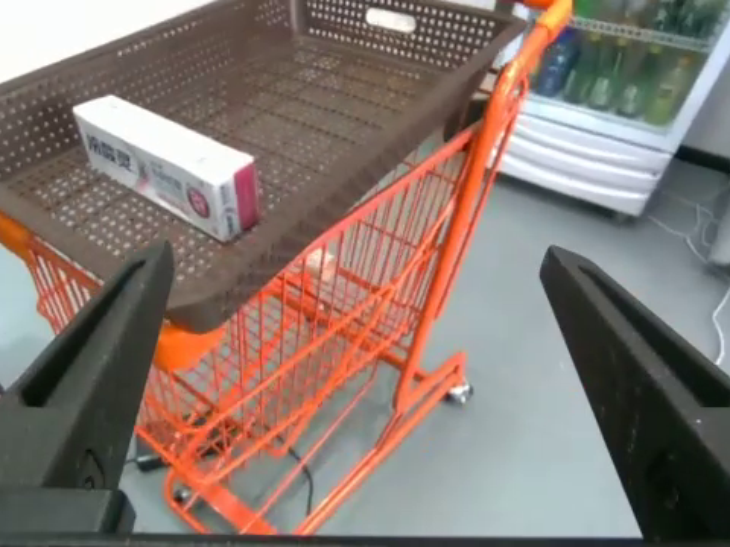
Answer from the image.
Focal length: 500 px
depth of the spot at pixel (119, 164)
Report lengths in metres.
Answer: Approx. 0.45 metres
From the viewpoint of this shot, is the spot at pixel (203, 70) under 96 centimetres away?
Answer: Yes
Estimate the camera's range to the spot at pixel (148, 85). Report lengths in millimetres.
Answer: Approx. 556 millimetres
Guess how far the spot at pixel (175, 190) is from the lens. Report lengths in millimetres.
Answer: Approx. 424 millimetres
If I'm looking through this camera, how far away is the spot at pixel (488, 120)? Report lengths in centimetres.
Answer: Approx. 53 centimetres
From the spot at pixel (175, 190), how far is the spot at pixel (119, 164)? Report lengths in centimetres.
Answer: Approx. 8 centimetres
